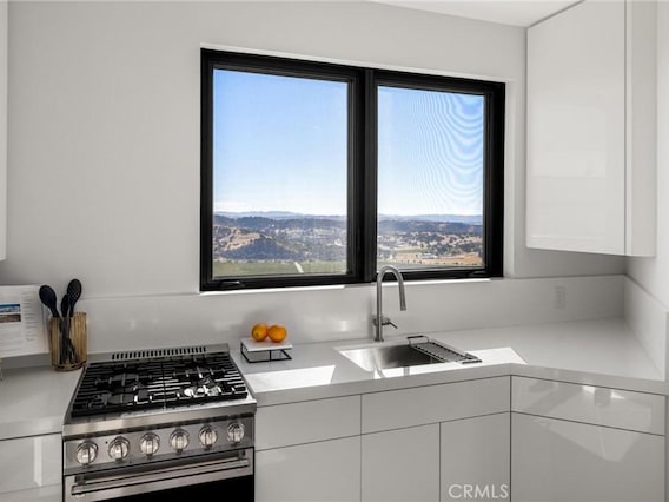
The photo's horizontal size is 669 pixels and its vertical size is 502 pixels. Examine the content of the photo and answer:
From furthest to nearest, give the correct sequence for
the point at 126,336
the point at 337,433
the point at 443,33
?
the point at 443,33 > the point at 126,336 > the point at 337,433

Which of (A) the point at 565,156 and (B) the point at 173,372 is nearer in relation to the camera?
(B) the point at 173,372

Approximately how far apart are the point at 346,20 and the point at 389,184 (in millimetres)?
785

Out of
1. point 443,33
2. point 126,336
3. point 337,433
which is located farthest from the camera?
point 443,33

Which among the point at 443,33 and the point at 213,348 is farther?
the point at 443,33

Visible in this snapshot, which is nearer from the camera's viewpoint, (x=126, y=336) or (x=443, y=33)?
(x=126, y=336)

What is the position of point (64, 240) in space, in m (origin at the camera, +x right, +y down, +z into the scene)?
(-1.04, -0.04, 2.13)

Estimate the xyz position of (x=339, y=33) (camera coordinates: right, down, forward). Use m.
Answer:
(0.02, -0.99, 2.50)

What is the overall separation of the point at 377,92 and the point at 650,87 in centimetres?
116

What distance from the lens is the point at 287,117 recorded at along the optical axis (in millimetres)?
2526

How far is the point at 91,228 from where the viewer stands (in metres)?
2.16

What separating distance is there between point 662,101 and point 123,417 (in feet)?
7.20

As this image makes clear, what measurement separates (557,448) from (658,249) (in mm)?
879

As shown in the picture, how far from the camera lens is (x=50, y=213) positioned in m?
2.10

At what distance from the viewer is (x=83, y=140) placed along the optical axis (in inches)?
84.1

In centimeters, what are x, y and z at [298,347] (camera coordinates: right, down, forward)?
(-16, 42, 237)

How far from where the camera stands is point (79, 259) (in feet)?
7.04

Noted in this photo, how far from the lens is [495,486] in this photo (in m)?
2.09

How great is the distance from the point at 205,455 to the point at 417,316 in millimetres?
1287

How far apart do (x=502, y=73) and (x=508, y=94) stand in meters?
0.12

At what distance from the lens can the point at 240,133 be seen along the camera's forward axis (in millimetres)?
2453

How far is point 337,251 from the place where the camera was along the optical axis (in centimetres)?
263

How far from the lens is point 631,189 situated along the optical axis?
215cm
